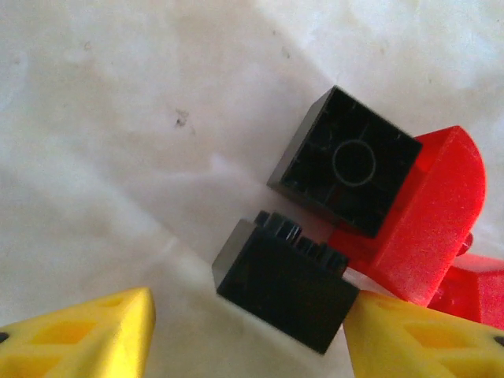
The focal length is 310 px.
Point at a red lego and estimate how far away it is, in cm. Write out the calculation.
Position in the image: (419, 240)
Opposite edges: (372, 277), (480, 154)
Span in the image = sqrt((480 - 372)^2 + (277 - 154)^2) = 164 px
Actual span ≈ 4.4 cm
Distance from the camera = focal length * actual span / span in the image = 310 * 4.4 / 164 = 8.3 cm
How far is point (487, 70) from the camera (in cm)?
12.0
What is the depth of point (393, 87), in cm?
11.4
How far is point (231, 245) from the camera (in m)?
0.091
